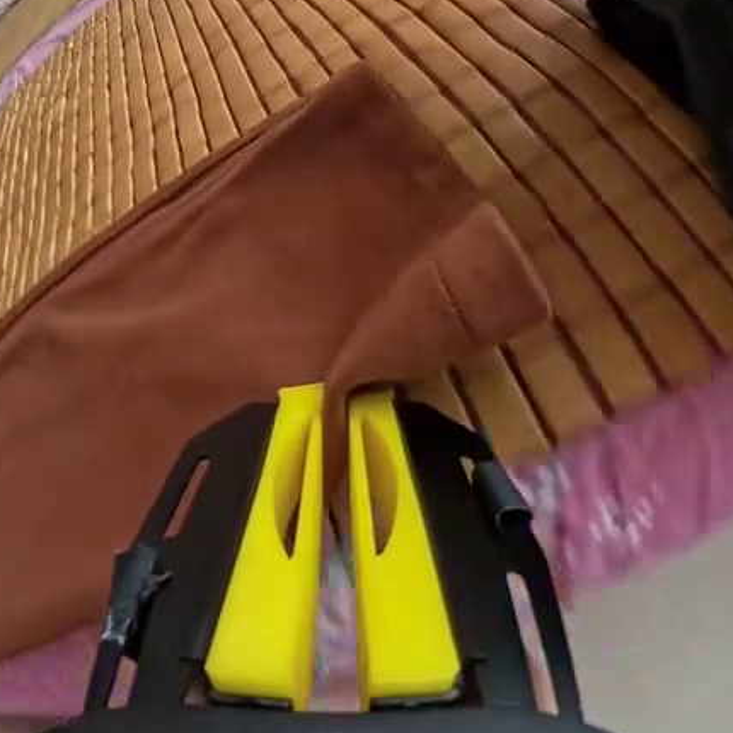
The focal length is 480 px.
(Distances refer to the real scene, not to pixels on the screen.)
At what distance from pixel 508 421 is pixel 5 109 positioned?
3.069 feet

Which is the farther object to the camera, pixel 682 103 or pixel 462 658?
pixel 682 103

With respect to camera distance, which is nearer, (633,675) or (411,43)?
(411,43)

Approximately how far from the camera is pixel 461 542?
0.077 metres

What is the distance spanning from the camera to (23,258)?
15.85 inches

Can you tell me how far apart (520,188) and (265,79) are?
0.738ft

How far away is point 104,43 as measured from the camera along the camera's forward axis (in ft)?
1.675

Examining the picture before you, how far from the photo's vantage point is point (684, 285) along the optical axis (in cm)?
18.0

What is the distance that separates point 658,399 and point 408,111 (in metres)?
0.197

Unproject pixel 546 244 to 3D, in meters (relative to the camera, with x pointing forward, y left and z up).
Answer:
(0.209, -0.083, 0.056)

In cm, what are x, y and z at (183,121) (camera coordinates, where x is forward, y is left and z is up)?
(35.0, 14.8, 20.4)

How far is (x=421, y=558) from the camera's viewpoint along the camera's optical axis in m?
0.074

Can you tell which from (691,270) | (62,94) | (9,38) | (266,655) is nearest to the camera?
(266,655)

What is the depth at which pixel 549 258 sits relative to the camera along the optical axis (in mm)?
207

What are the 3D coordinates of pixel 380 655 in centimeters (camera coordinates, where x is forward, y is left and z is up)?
(5.9, -0.3, -4.0)

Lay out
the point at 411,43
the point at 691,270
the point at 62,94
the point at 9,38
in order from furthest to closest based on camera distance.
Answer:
1. the point at 9,38
2. the point at 62,94
3. the point at 411,43
4. the point at 691,270

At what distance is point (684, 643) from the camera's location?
54.5 centimetres

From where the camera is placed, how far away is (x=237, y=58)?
35.0cm

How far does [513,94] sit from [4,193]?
61.0 cm

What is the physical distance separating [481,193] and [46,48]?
0.917m

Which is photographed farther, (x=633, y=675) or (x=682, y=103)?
(x=633, y=675)

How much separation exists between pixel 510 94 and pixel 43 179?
49.1 centimetres

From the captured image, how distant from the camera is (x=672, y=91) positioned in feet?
0.647
